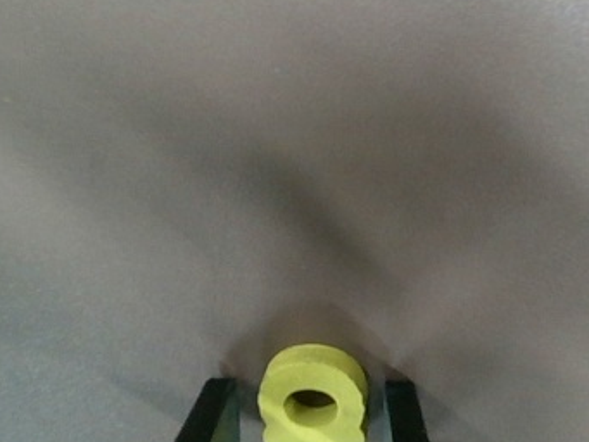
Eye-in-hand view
Question: closest to cam between the point at column 463, row 71 and the point at column 189, row 275?
Options: the point at column 463, row 71 | the point at column 189, row 275
Answer: the point at column 463, row 71

Question: Please tell me the depth of the point at column 354, row 11 as seen from the camera.
Options: 0.255 metres | 0.123 metres | 0.059 metres
Answer: 0.123 metres

Question: Can you measure the point at column 493, row 85 to the point at column 189, row 275?
Options: 0.131 metres | 0.224 metres | 0.077 metres | 0.045 metres
Answer: 0.077 metres

Question: Length of the straight line joining the point at column 118, row 73 and the point at column 505, row 97?
Options: 0.037 metres | 0.018 metres | 0.158 metres | 0.077 metres
Answer: 0.077 metres

Question: Let me know the depth of the point at column 384, row 259.
Options: 0.143 metres | 0.077 metres
Answer: 0.143 metres

Question: The point at column 493, row 85 is how far from the camera?
Options: 0.262 metres | 0.125 metres
Answer: 0.125 metres

Question: What's the z-distance of the point at column 505, row 97 from the camera?
Options: 0.029 metres | 0.060 metres | 0.125 metres | 0.262 metres
Answer: 0.125 metres

